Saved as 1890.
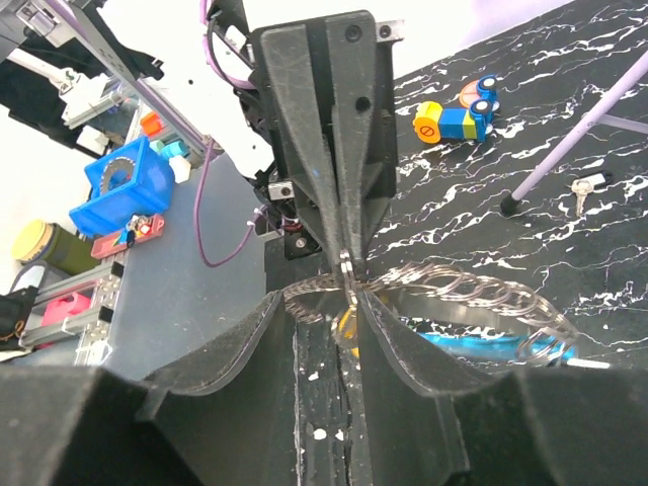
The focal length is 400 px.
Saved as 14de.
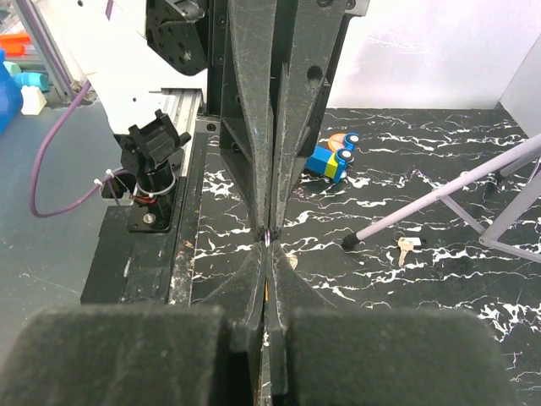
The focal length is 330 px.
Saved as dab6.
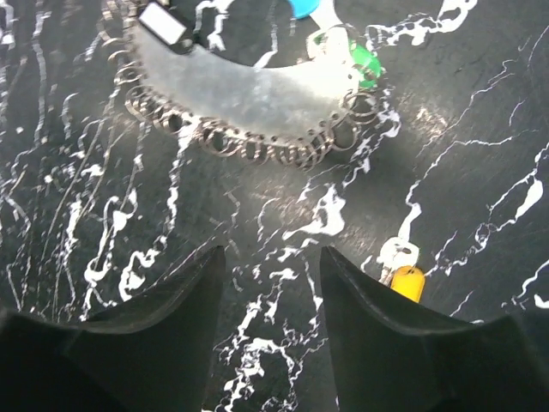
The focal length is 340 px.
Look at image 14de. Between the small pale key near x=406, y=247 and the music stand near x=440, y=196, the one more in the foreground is the music stand.
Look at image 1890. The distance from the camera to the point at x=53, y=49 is 1278 mm.
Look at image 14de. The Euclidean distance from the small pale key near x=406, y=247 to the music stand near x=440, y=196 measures 128 mm.
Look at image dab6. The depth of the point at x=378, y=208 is 241 mm.
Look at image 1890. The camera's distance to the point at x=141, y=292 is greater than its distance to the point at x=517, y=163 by 248 mm.
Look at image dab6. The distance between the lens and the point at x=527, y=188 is 213 mm.
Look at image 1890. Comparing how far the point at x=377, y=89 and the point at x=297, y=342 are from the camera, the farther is the point at x=297, y=342.
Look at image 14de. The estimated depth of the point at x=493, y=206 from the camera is 596 mm.
